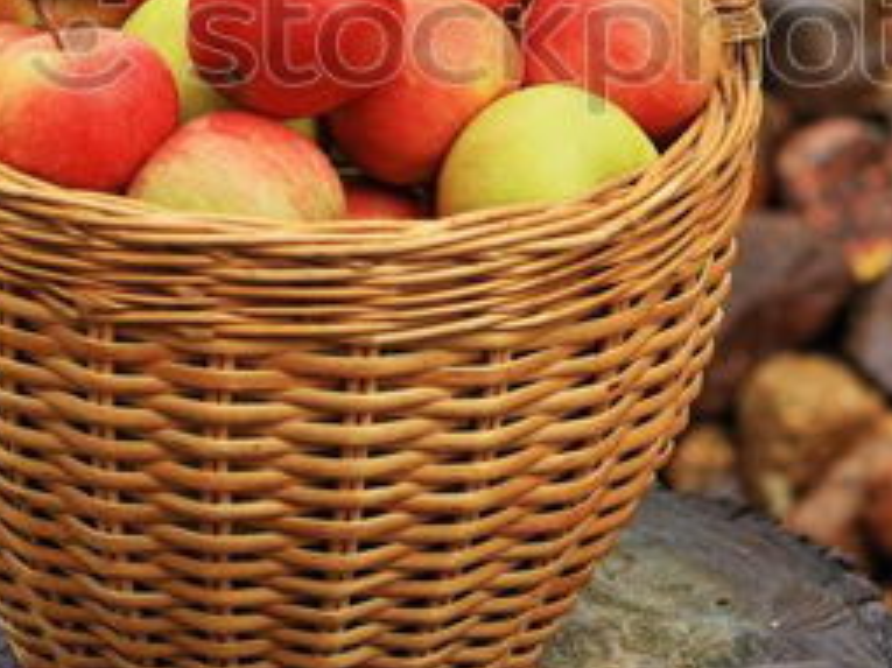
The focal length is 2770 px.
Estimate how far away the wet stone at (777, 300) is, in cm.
368.0
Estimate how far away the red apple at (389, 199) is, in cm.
217.6
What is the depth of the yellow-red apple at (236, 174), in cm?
202.1
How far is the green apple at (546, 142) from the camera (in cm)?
208.0
